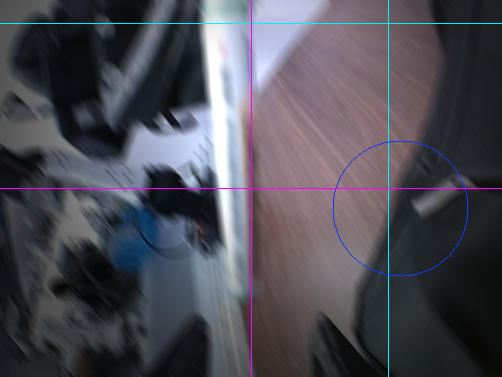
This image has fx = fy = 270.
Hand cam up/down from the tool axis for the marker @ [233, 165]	up
